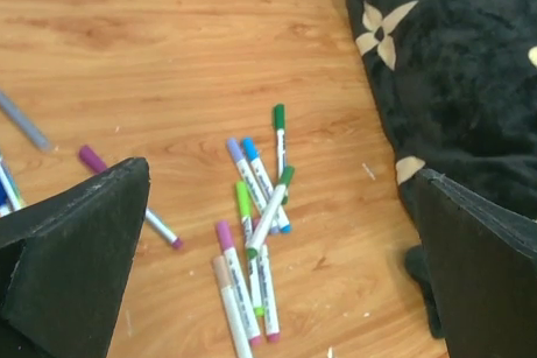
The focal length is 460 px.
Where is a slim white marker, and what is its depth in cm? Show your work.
Pixel: (223, 229)
Opposite edges: (219, 221), (256, 344)
Size in pixels = √((256 - 219)² + (344 - 221)²) = 128 px
Real size ≈ 12.2 cm
Depth = focal length × real size / size in pixels = 460 × 12.2 / 128 = 43.8 cm
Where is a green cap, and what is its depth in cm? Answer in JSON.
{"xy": [280, 106], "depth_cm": 59.8}
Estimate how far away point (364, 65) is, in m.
0.737
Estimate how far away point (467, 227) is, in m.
0.103
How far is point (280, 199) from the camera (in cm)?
50.3
